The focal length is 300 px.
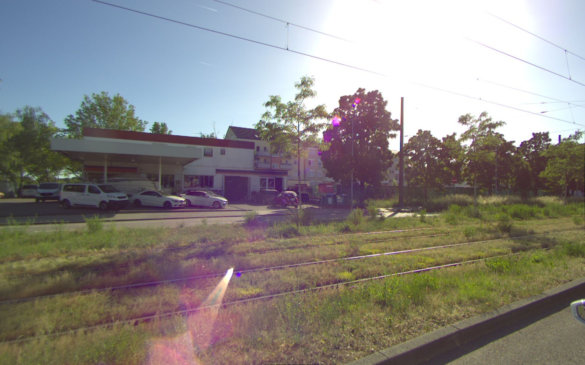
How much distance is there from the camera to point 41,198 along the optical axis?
1171 inches

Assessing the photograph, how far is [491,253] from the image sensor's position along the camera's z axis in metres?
6.94

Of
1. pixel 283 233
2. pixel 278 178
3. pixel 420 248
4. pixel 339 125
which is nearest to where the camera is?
pixel 420 248

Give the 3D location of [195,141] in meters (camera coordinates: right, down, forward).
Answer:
(-11.81, -4.95, 35.67)

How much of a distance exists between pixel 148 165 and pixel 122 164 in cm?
253

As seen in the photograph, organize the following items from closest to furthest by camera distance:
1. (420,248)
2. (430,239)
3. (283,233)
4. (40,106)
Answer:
(420,248) < (430,239) < (283,233) < (40,106)

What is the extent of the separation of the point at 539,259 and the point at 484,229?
5.49 m

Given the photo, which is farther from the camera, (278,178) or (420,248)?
(278,178)

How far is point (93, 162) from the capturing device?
101ft

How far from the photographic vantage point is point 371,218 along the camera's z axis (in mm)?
14495

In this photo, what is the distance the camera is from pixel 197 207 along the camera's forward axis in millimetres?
25291

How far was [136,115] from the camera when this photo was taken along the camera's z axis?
6143 centimetres

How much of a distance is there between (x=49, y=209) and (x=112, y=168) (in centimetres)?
1088

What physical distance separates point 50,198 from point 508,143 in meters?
59.3

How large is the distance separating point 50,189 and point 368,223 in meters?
32.4

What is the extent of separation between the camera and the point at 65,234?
907 cm

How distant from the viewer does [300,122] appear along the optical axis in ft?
42.7

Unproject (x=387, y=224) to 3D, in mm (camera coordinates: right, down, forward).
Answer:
(4067, 1654, 13138)

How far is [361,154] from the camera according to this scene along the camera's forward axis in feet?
99.1

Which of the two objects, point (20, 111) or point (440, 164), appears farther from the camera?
point (20, 111)

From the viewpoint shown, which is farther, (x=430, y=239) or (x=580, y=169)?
(x=580, y=169)

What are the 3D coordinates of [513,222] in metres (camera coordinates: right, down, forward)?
(10.25, 1.69, 14.03)

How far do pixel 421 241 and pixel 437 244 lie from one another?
658mm
